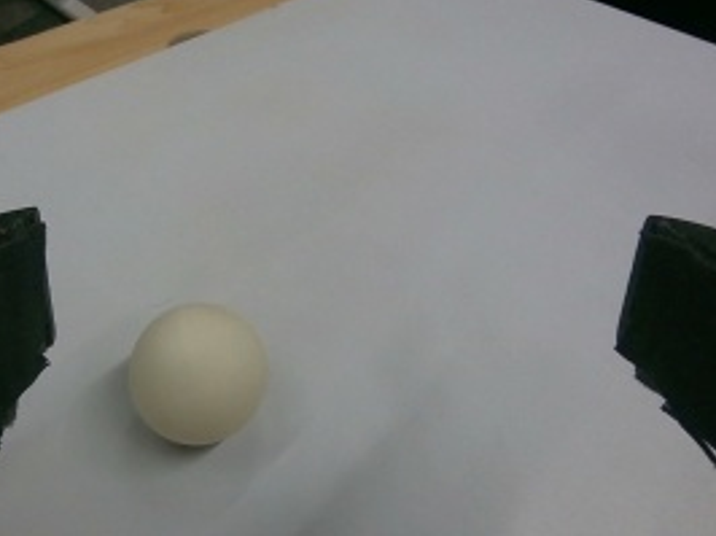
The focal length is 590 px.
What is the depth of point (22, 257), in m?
0.08
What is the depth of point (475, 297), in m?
0.23
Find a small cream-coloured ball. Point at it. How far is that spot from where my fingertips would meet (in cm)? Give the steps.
Where the fingertips would meet: at (329, 253), depth ≈ 11.4 cm
Small cream-coloured ball: at (197, 373), depth ≈ 15.5 cm
Forward = object depth − fingertip depth = 15.5 − 11.4 = 4.1 cm
Right of the fingertips ≈ -3.1 cm
Down from the fingertips ≈ 3.5 cm
Straight-line distance = √(forward² + right² + down²) = √(4.1² + (-3.1)² + 3.5²) = 6.2 cm
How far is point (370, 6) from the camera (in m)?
0.41
